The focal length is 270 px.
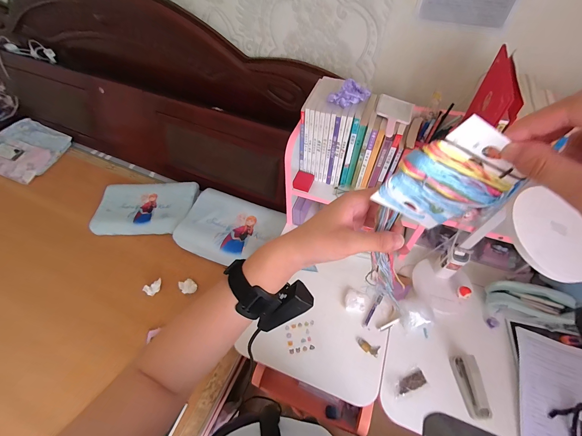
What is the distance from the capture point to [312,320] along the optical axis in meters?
0.766

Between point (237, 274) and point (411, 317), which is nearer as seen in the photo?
point (237, 274)

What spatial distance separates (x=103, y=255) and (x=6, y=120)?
1135mm

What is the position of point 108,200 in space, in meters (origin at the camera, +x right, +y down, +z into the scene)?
(-0.803, -0.076, 1.169)

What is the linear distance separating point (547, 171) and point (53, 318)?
1.829 metres

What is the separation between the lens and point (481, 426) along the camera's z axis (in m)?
0.622

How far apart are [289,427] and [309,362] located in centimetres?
34.0

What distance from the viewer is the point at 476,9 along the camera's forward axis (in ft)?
1.999

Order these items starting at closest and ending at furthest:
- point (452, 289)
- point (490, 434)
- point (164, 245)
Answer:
point (490, 434)
point (452, 289)
point (164, 245)

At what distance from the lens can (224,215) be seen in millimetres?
1094

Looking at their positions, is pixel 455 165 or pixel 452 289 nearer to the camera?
pixel 455 165

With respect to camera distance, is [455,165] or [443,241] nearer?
[455,165]

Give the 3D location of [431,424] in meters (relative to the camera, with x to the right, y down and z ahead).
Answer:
(0.332, 0.487, 0.627)

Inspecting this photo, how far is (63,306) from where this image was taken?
1.329 metres

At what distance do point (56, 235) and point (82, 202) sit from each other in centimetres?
23.2

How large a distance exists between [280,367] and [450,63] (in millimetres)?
922

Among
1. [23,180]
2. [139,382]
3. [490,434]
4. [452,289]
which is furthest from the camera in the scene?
[23,180]

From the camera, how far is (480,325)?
76.3cm

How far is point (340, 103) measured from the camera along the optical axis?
640mm

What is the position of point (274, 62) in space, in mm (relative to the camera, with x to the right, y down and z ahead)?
(-58, -539, 917)

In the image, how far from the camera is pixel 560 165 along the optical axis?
0.450 feet

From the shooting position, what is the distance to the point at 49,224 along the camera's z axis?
147.0cm

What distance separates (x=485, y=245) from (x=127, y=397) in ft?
3.229
